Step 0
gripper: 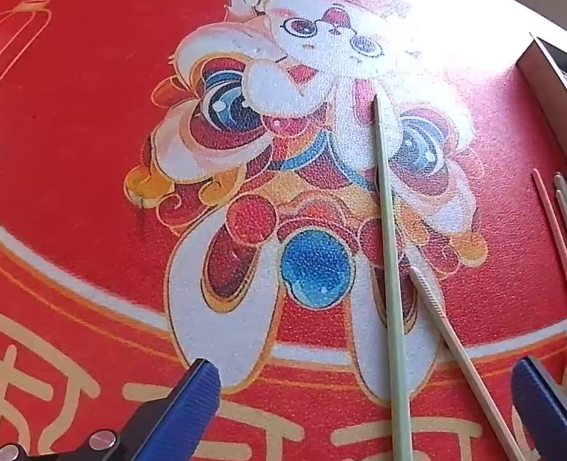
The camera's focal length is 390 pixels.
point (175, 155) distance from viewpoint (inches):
7.6
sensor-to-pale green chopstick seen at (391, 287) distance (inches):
6.8
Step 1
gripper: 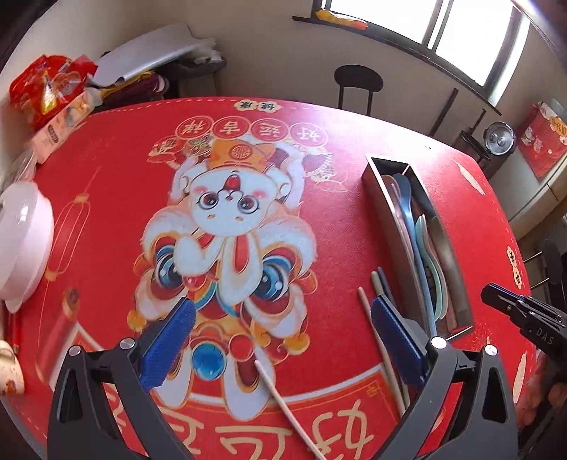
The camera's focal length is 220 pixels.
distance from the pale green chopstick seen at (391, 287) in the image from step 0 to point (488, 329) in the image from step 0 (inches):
2.4
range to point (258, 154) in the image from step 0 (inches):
7.9
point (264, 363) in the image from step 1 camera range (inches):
7.3
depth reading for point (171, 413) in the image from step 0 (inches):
3.5
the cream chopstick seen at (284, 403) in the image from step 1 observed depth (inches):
6.4
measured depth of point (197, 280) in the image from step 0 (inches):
6.4
